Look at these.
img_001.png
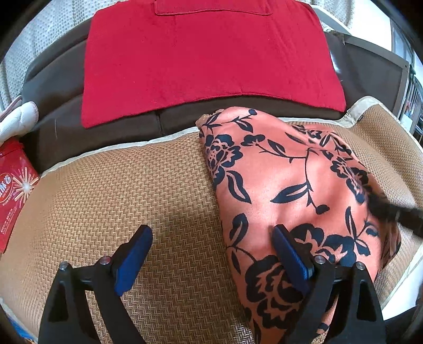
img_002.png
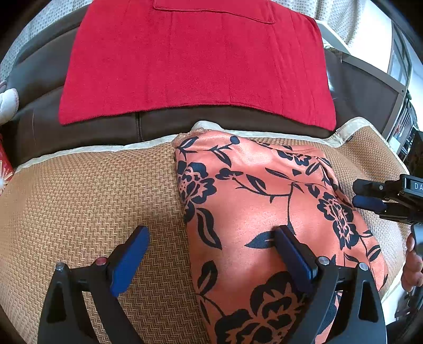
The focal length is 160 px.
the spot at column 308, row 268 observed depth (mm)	62
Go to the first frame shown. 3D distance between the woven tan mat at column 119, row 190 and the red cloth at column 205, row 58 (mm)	365
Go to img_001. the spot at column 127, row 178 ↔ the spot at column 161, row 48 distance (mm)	343
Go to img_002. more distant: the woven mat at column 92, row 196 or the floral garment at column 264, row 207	woven mat
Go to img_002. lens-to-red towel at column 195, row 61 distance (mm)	300
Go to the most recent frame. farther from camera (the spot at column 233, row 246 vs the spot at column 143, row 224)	spot at column 143, row 224
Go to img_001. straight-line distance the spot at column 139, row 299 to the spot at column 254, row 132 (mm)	221
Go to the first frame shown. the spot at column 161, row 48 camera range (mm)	299
